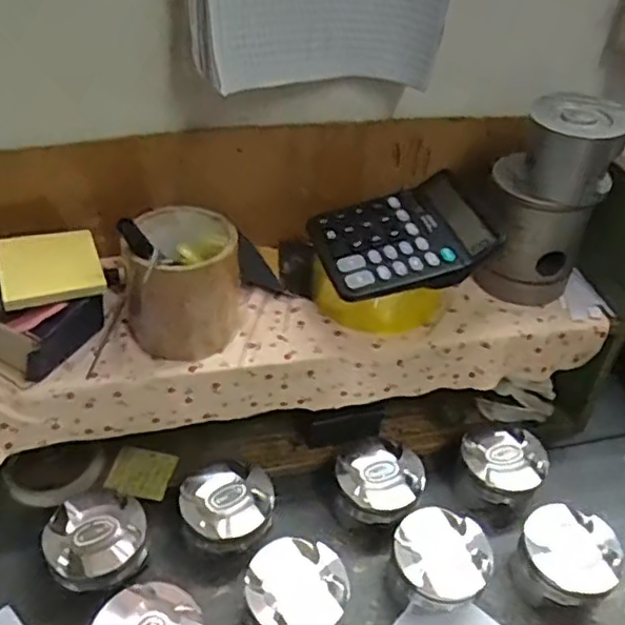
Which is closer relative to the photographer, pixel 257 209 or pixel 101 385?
pixel 101 385

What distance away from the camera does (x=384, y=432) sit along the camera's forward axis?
0.693 metres

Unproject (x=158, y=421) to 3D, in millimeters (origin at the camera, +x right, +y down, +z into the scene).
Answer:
(-129, 91, 550)

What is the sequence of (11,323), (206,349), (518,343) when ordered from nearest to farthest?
(11,323) < (206,349) < (518,343)

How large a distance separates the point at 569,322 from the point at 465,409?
6.18 inches

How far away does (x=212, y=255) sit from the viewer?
0.513 m

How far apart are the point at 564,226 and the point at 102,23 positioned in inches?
16.25

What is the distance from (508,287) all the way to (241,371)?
0.892 feet

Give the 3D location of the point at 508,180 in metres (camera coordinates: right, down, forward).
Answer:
(0.173, -0.116, 0.582)

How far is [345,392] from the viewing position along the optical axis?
1.923 feet

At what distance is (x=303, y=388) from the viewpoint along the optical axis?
57.3cm

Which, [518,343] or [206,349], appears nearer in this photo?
[206,349]

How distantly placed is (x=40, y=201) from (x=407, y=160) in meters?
0.342

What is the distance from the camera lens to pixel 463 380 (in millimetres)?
617

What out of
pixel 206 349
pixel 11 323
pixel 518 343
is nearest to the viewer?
pixel 11 323

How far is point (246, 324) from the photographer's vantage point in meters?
0.577

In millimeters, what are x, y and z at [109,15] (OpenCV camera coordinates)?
(-154, -225, 500)

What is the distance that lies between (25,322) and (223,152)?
0.735 feet

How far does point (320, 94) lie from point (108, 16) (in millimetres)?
179

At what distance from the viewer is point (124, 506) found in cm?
56.7

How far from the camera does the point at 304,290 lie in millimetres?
642

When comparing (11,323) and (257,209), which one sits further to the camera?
(257,209)

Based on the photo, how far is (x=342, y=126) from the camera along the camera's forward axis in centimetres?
60.4
